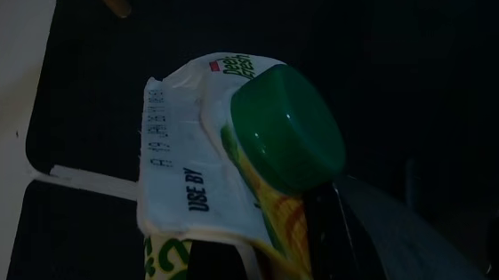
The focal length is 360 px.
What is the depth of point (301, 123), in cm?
7.3
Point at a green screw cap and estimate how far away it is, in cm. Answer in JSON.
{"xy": [285, 127], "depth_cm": 7.2}
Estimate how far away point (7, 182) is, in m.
0.561
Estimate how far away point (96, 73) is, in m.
0.565
